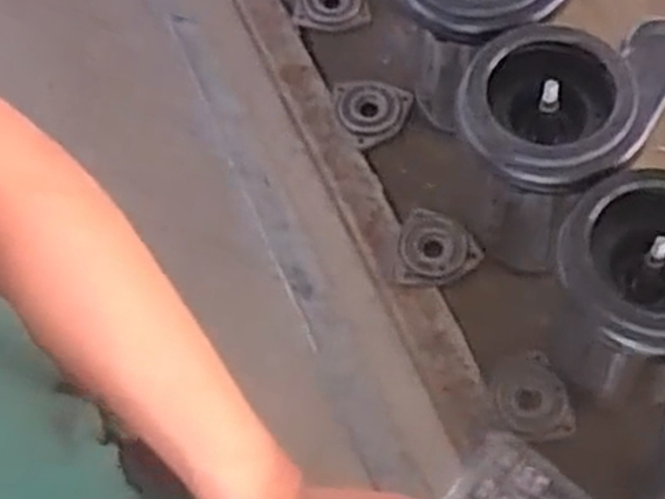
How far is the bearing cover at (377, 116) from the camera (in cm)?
83.5
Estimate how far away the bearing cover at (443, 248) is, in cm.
77.0
